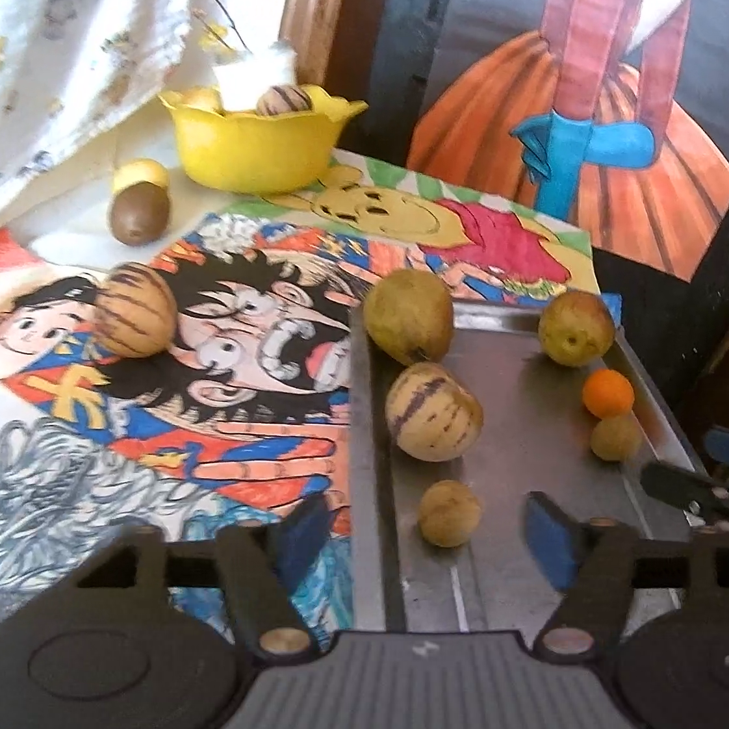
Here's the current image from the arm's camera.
[request] Planning a pinch grasp on the striped melon seen at <434, 412>: how wide is it? Reply in plain English.
[reply] 4.7 cm wide.
[request] Camera distance of the striped fruit seen at <135, 310>? Reply in plain English.
[reply] Roughly 22.1 cm from the viewpoint.
[request] Does the metal tray seen at <527, 427> or the yellow bowl seen at <257, 147> sit farther from the camera? Reply in plain English.
[reply] Farther: the yellow bowl
[request] If you measured from the camera, would the pear-like fruit seen at <575, 328> or the cartoon mat seen at <195, 401> be closer? Reply in plain English.
[reply] It's the cartoon mat.
[request] Camera-to-small brown fruit seen at <450, 513> range? Reply in plain English.
[reply] The depth is 19.8 cm.
